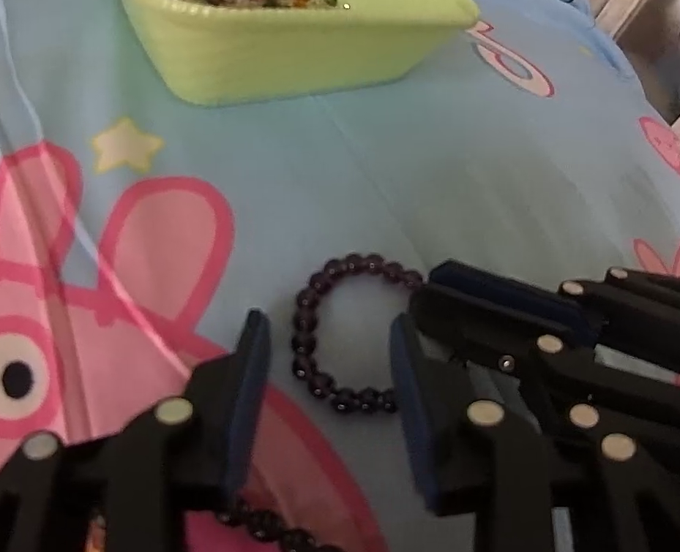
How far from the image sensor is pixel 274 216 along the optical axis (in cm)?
15.3

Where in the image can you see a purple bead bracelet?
(307, 346)

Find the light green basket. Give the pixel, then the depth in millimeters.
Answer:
(285, 60), 155 millimeters

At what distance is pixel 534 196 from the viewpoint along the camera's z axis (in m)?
0.215

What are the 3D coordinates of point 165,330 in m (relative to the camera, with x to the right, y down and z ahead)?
(-0.049, 0.016, 0.120)

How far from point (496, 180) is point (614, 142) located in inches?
6.92

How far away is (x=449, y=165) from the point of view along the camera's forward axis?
0.201 m

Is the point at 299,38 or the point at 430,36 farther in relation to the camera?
the point at 430,36

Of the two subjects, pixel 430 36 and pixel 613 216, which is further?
pixel 613 216

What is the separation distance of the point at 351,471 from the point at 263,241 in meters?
0.077

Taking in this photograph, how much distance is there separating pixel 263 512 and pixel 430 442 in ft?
0.175

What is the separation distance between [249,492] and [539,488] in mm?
74

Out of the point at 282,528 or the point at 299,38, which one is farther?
the point at 299,38

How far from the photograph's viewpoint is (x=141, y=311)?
0.394ft

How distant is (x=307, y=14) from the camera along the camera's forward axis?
0.131 m

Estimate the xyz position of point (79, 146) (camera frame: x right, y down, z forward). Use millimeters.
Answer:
(-93, -44, 137)

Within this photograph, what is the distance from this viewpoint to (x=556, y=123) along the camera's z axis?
0.274 meters

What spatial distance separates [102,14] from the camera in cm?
17.5

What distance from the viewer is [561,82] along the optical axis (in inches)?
12.71
